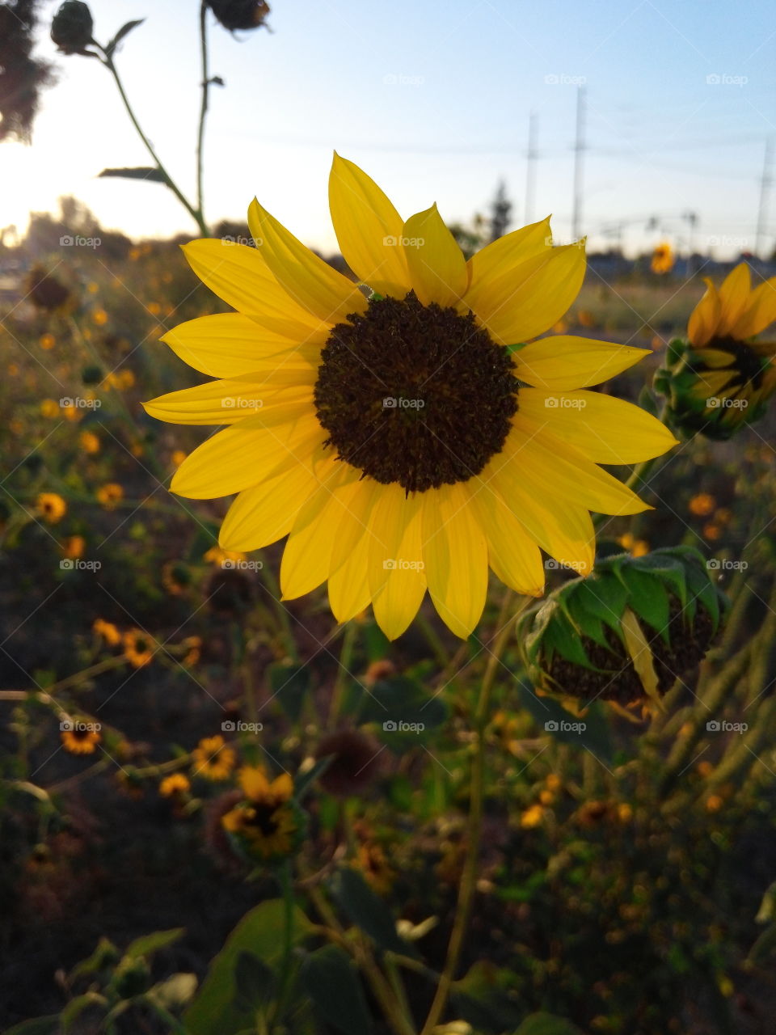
1. Depth to the yellow sunflower petal at (238, 401), please.
about 6.0 inches
2. If you stretched a string from the yellow sunflower petal at (238, 401) straight to pixel (247, 525), how long would it be?
about 1.0 inches
3. Looking at this photo, what's the depth of pixel (262, 513)?
about 6.2 inches
4. Tell me how far into the scene pixel (247, 525) sits, measured from the camera.
about 6.1 inches
5. What's the distance from my viewpoint to pixel (462, 530)?
about 6.4 inches
6. I need to know: is pixel (478, 534) over 13 inches from the camera?
no
